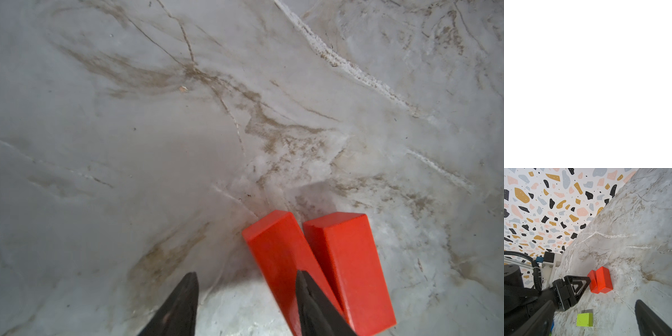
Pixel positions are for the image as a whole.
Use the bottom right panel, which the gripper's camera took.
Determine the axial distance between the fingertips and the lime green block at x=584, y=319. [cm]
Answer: 9.6 centimeters more.
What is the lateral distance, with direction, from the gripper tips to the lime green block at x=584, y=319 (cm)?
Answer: Maybe 2.7 centimeters to the left.
